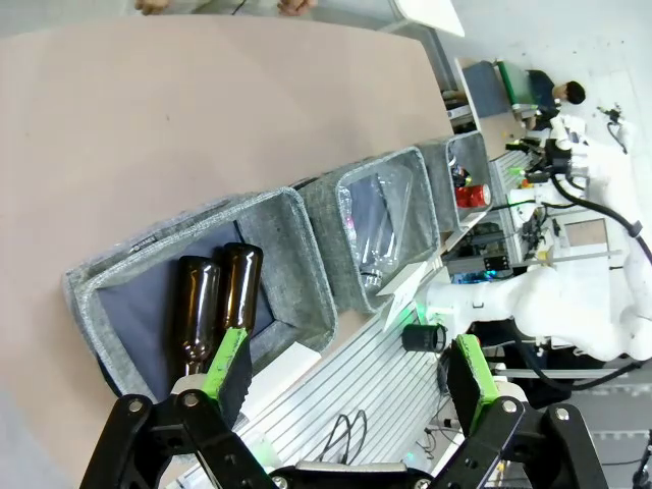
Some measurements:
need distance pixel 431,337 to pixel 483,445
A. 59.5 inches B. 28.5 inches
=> B
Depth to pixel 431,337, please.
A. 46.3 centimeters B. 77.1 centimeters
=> B
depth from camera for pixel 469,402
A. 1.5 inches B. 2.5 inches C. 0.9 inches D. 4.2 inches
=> D
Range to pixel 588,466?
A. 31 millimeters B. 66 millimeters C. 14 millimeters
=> B
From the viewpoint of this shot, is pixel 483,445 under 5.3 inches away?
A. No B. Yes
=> B
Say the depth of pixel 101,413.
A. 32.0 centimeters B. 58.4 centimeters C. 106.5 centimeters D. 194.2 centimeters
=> A
